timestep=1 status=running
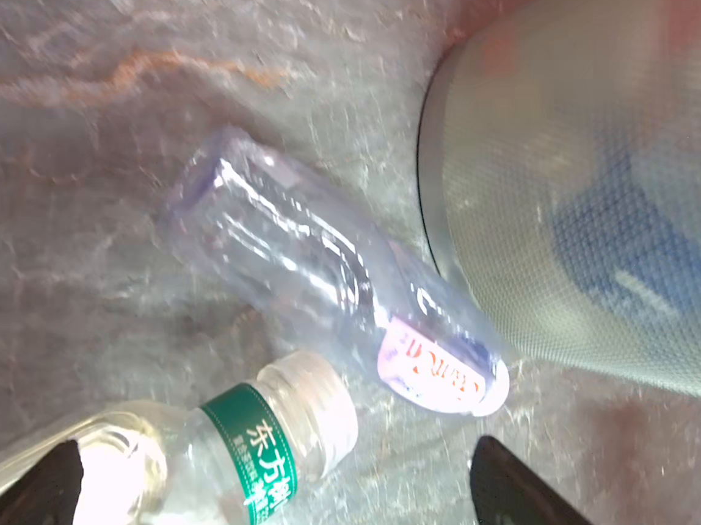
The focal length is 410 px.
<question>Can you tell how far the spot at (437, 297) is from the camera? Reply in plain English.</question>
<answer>Estimated at 18 cm.</answer>
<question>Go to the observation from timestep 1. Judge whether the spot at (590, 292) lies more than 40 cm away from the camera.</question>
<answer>no</answer>
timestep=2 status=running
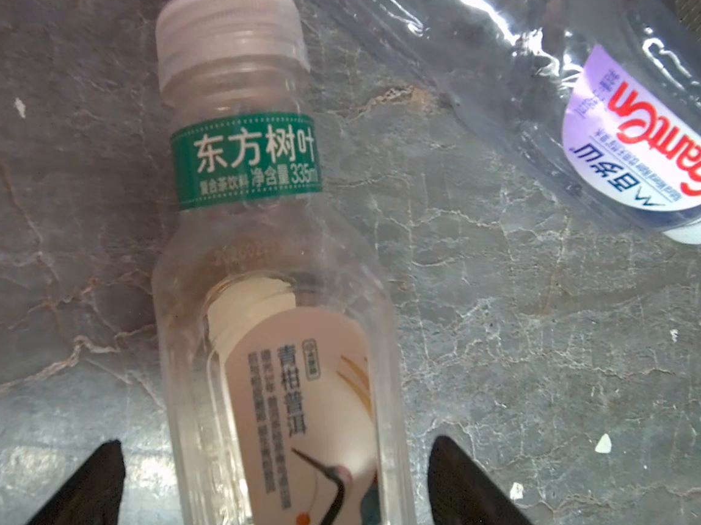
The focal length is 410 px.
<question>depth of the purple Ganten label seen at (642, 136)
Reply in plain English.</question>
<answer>It's roughly 13 cm from the lens.</answer>
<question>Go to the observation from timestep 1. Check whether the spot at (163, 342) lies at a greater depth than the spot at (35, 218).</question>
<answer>yes</answer>
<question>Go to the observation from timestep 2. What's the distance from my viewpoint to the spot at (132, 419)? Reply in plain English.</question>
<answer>The camera is 13 cm from the spot at (132, 419).</answer>
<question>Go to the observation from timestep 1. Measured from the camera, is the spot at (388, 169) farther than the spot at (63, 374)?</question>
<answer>yes</answer>
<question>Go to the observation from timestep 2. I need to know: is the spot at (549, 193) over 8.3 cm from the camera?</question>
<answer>yes</answer>
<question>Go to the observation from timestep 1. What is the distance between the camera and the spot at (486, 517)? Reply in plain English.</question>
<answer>Roughly 10 cm.</answer>
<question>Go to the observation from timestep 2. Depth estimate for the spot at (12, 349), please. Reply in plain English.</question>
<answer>Somewhere near 11 cm.</answer>
